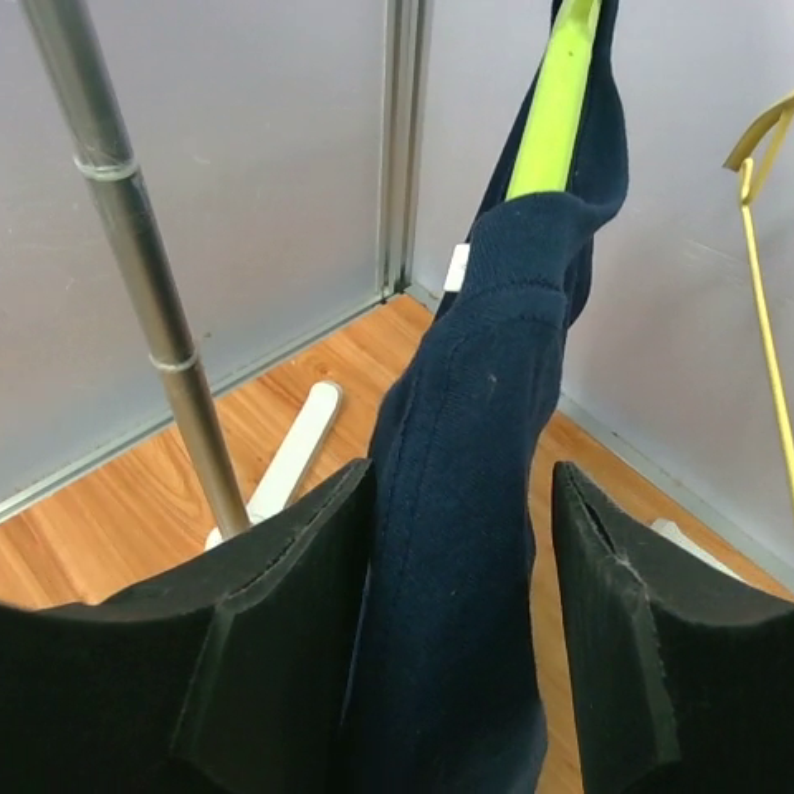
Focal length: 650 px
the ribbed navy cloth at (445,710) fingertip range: 0.05 m.
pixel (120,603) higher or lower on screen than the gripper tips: Lower.
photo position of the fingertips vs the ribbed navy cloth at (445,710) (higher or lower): Higher.
